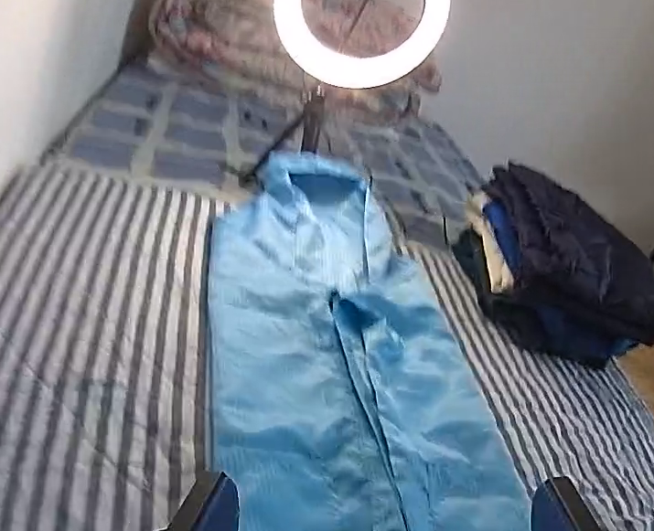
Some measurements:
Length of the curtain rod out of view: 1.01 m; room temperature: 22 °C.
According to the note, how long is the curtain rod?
The curtain rod is 1.01 m long.
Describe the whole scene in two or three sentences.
A shiny blue garment with a collar is spread out on a grey and white striped cover, and two dark gripper tips show at the bottom edge. A stack of mostly dark folded clothes sits to the right. Behind the garment are a lit ring light on a stand, a blue-grey patterned cover and a bundle of patterned bedding against pale walls.
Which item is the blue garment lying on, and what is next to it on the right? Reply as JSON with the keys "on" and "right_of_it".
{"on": "striped bed cover", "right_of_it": "pile of folded clothes"}
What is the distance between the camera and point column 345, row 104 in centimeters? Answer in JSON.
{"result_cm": 146.1}
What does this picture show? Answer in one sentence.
A light blue collared garment is laid out on a striped bed cover, with a glowing ring light behind it and a pile of dark clothes to the right.
